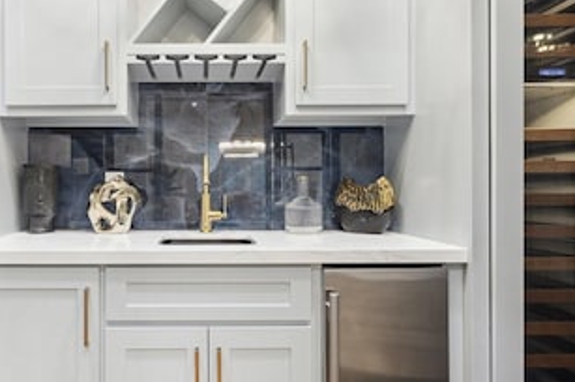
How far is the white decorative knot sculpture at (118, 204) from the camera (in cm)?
228.5
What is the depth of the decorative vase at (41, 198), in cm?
219.9
